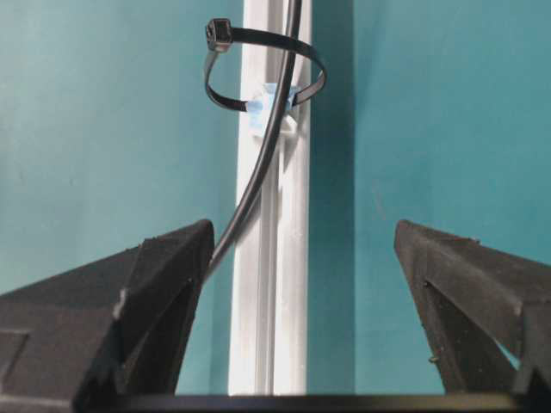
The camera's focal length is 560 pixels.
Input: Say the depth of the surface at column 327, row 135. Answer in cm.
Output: Depth: 25.5 cm.
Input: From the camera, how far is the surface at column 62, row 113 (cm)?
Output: It's roughly 26.2 cm from the lens.
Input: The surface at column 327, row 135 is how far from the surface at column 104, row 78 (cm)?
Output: I get 10.9 cm.
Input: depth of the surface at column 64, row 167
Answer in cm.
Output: Close to 25.7 cm.
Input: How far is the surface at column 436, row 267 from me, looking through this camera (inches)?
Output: Roughly 4.6 in from the viewpoint.
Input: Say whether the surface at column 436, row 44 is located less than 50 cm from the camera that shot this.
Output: Yep
